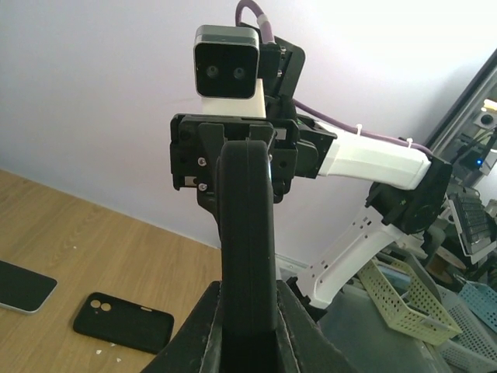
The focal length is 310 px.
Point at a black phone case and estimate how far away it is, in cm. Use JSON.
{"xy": [133, 325], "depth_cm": 50.2}
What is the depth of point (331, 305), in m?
0.80
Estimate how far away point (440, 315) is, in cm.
89.1
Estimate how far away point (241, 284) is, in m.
0.07
